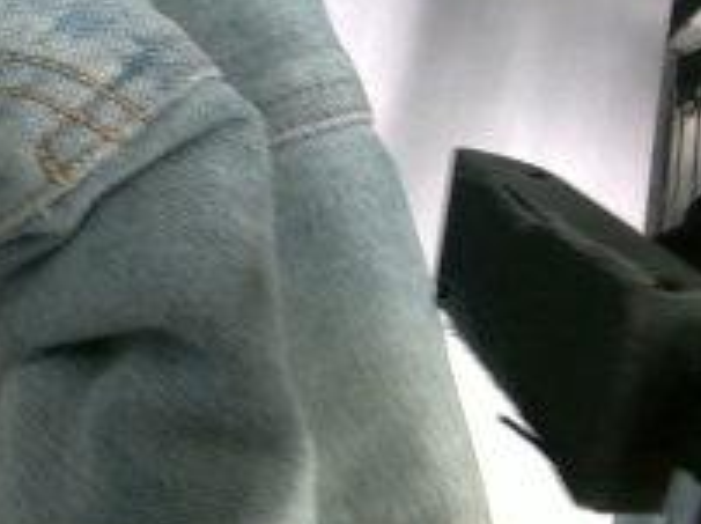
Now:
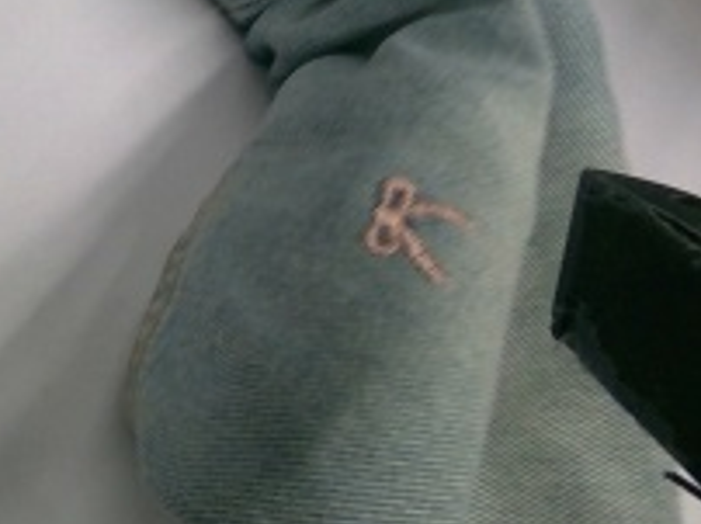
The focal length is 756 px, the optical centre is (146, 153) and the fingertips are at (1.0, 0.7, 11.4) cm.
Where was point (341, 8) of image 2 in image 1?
[39, 302]
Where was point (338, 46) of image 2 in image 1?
[50, 348]
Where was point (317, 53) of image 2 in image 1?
[27, 356]
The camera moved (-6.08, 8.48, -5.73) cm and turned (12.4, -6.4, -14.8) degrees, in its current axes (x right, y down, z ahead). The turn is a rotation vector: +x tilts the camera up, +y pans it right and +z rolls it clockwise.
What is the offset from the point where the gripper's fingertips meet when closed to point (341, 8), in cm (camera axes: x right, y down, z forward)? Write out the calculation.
Match in image 1: (39, 302)
Lens distortion: small
Corrected for the turn = (39, 302) rotated by (-12.4, 6.4, 14.8) degrees = (61, 454)
Shift in y = 454 - 8 = 446 px
Pixels from centre = 454 - 153 = 301 px
Depth = (focal length * move down - pixels from centre * move ahead) / shift = (756 * 8.48 - 301 * (-5.73)) / 446 = (6410.88 - (-1724.73)) / 446 = 8135.61 / 446 = 18.2 cm
Right of the camera = (x - centre x) * depth / focal length = (341 - 146) * 18.2 / 756 = 4.7 cm
Down from the camera = (y - centre y) * depth / focal length = (8 - 153) * 18.2 / 756 = -3.5 cm
Offset = (right, down, depth) - fingertips = (4.7, -3.5, 18.2) - (1.0, 0.7, 11.4) = (3.7, -4.2, 6.8) cm
Between the fingers? no
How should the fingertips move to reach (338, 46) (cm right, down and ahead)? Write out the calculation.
Match in image 1: (50, 348)
Lens distortion: small
Corrected for the turn = (50, 348) rotated by (-12.4, 6.4, 14.8) degrees = (58, 507)
Shift in y = 507 - 46 = 461 px
Pixels from centre = 507 - 153 = 354 px
Depth = (focal length * move down - pixels from centre * move ahead) / shift = (756 * 8.48 - 354 * (-5.73)) / 461 = (6410.88 - (-2028.42)) / 461 = 8439.3 / 461 = 18.3 cm
Right of the camera = (x - centre x) * depth / focal length = (338 - 146) * 18.3 / 756 = 4.6 cm
Down from the camera = (y - centre y) * depth / focal length = (46 - 153) * 18.3 / 756 = -2.6 cm
Offset = (right, down, depth) - fingertips = (4.6, -2.6, 18.3) - (1.0, 0.7, 11.4) = (3.6, -3.3, 6.9) cm
Between the fingers? no
